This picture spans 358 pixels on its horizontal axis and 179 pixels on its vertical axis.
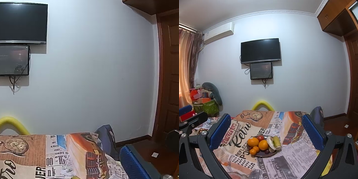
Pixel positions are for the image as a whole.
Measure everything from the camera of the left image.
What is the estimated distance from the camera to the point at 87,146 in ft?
2.540

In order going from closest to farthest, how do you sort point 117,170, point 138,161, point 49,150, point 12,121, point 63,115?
point 138,161
point 117,170
point 49,150
point 12,121
point 63,115

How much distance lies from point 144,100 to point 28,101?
1.657 metres

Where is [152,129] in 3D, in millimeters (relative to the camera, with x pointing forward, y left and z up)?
(2328, -1060, -629)

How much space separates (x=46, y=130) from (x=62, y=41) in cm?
96.0

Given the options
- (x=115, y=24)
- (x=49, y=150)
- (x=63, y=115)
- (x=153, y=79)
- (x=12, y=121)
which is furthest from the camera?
(x=153, y=79)

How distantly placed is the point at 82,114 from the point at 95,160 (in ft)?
3.511

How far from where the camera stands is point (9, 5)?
1.176 m

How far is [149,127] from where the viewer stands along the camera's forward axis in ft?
7.848

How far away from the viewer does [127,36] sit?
6.456ft

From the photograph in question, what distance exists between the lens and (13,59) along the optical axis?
1.251m

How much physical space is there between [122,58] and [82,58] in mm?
582

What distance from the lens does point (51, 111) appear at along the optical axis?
1557 millimetres

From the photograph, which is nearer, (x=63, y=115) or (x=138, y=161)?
(x=138, y=161)

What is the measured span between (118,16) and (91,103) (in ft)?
3.981

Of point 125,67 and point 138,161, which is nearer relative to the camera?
point 138,161

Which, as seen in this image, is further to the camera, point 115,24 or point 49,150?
point 115,24

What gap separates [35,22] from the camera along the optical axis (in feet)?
4.343

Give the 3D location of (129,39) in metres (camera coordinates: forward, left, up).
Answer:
(1.993, -0.571, 0.684)

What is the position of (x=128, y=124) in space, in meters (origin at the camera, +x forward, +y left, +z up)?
(2.133, -0.582, -0.493)

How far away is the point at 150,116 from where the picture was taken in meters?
2.356

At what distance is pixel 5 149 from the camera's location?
0.597 metres

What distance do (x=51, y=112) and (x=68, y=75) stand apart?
1.406 ft
